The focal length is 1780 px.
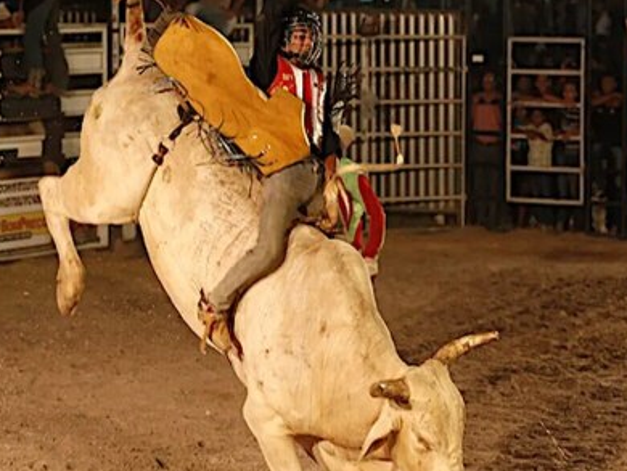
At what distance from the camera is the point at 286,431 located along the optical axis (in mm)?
6795

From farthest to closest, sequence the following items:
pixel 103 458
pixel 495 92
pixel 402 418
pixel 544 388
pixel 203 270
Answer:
pixel 495 92
pixel 544 388
pixel 103 458
pixel 203 270
pixel 402 418

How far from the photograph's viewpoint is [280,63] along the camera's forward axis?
26.3 ft

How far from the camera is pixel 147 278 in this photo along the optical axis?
13.7 meters

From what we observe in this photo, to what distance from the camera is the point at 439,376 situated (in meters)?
6.16

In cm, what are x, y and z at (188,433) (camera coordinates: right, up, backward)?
(-64, -102, -921)

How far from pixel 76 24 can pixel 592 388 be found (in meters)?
6.27

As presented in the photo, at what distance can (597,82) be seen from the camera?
53.7ft

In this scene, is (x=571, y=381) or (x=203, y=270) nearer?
(x=203, y=270)

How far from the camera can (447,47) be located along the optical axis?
16703 millimetres

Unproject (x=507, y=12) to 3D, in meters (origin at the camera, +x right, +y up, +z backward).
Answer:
(1.85, 2.13, -16.92)

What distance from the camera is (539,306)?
41.8ft

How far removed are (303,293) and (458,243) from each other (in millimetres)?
9208

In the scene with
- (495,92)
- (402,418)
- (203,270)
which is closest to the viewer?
(402,418)

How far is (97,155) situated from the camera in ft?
26.1

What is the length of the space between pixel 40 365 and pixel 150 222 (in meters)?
3.41

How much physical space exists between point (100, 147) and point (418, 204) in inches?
359

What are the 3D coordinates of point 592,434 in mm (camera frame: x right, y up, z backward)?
(1436, -1026, -9202)

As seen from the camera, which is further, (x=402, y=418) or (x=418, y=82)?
(x=418, y=82)

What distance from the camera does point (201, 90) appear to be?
7.60m

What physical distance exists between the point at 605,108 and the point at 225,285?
32.5 ft

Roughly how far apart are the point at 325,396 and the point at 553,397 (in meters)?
3.74
